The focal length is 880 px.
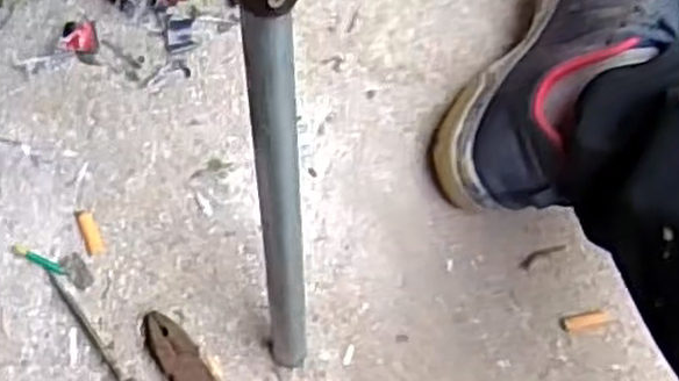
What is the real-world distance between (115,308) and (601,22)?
0.396 m

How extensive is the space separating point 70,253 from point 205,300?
0.105m

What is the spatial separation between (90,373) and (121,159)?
0.520ft

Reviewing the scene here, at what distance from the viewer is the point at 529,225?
72.1 centimetres

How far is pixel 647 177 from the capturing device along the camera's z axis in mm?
550

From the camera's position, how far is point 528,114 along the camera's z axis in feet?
2.081

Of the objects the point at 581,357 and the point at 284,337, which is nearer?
the point at 284,337

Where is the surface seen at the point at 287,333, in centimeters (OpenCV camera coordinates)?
(-3.6, 10.0, 60.8)

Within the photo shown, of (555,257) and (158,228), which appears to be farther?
(555,257)

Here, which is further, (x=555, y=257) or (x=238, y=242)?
(x=555, y=257)

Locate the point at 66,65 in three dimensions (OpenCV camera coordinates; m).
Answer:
(-0.200, -0.093, 0.628)

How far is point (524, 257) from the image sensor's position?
71.4 cm

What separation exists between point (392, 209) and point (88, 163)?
234mm

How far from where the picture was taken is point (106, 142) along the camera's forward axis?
63.2 centimetres

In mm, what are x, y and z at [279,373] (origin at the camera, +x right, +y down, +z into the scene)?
(-44, 136, 645)

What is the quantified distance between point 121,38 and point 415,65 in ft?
0.759

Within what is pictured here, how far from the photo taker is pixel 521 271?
28.01 inches

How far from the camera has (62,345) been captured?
1.978ft

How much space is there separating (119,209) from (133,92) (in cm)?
8.9

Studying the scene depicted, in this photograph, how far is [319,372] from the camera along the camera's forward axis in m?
0.655

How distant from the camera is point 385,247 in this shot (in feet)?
2.247
